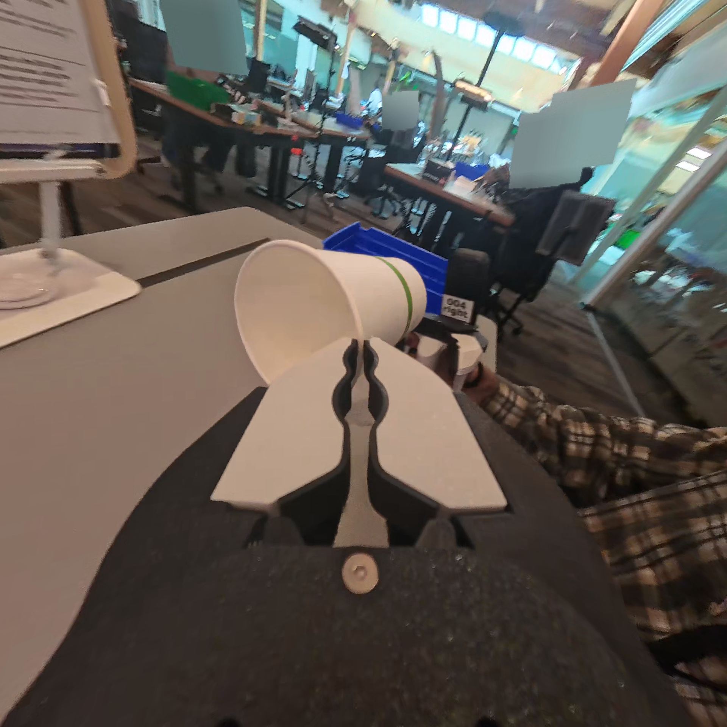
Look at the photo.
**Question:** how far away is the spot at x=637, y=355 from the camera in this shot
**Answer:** 3.0 meters

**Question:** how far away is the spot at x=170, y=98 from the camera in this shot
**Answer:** 1.9 meters

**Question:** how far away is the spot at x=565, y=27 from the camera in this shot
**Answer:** 4.6 meters

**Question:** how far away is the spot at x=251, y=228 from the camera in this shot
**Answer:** 0.8 meters

